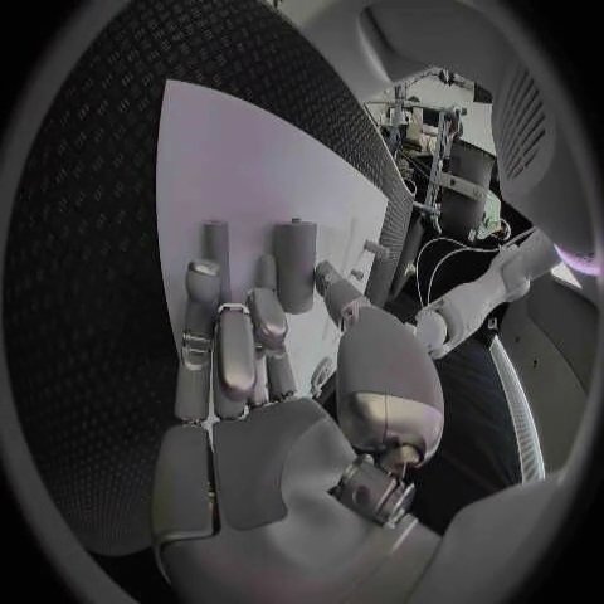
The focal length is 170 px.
* **nearer to lens (the surface at <232, 128> / the surface at <292, 152>):** surface at <232, 128>
* **additional distance the surface at <305, 269> beyond the surface at <238, 212> (m):** 0.032
* **range to the surface at <199, 147> (m):** 0.072
* **the surface at <239, 156>/the surface at <331, 161> farther from lens:** surface at <331, 161>
* **estimated 3D distance, the surface at <292, 152> to the surface at <199, 147> (m):** 0.074
